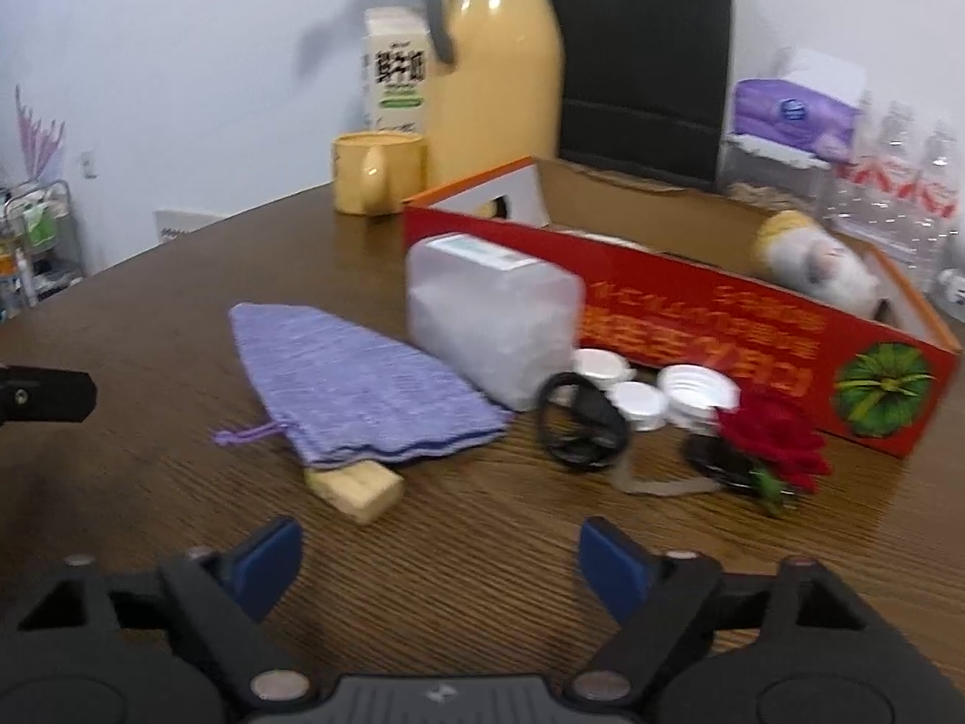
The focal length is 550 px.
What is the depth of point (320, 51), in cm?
78.6
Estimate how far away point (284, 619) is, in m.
0.162
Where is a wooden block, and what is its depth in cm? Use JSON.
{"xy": [358, 490], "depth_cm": 19.4}
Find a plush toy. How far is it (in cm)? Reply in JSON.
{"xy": [811, 266], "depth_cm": 28.1}
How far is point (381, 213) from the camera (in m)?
0.509
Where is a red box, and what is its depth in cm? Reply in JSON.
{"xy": [686, 336], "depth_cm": 26.3}
